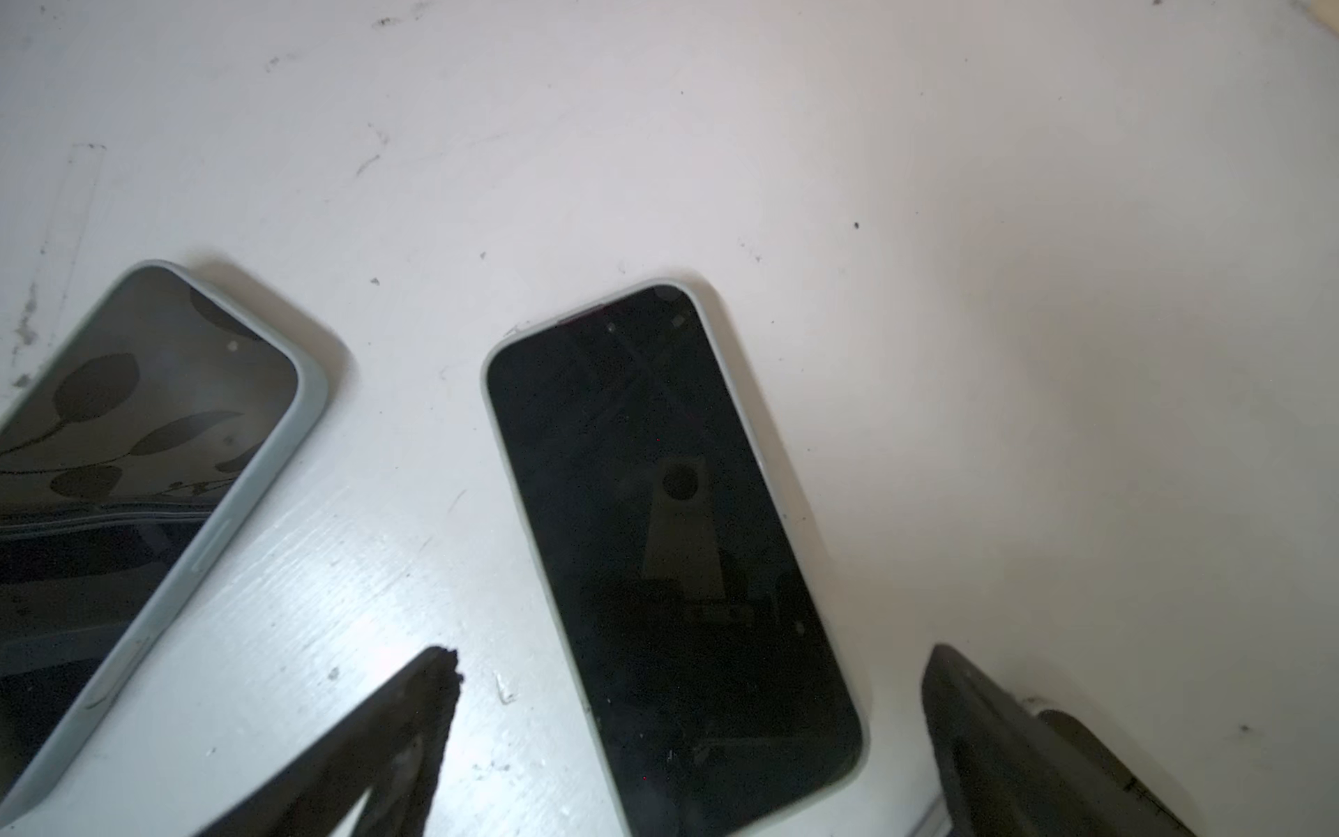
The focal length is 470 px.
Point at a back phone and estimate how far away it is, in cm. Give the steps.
Location: (674, 552)
Endpoints: (555, 608), (781, 522)
Size in pixels = sqrt((781 - 555)^2 + (608 - 522)^2) = 242 px
Real size: about 7.2 cm
Depth = focal length * real size / size in pixels = 470 * 7.2 / 242 = 14.0 cm
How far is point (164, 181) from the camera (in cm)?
16.6
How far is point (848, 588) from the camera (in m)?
0.148
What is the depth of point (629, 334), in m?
0.151
